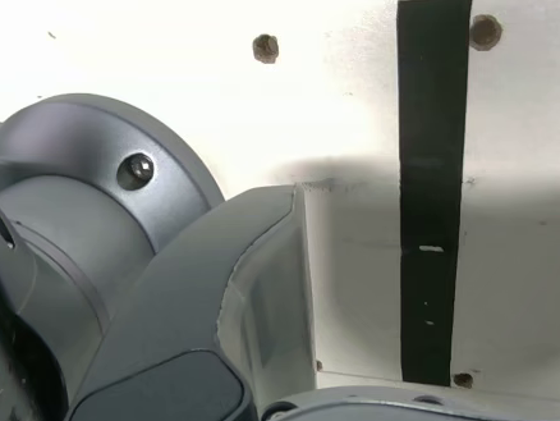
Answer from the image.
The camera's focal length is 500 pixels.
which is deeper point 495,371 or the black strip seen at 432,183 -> point 495,371
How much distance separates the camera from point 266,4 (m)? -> roughly 0.152 metres
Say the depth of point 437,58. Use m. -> roughly 0.145 metres
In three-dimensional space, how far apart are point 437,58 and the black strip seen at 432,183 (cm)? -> roughly 4.0 centimetres
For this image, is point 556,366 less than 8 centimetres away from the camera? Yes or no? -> no
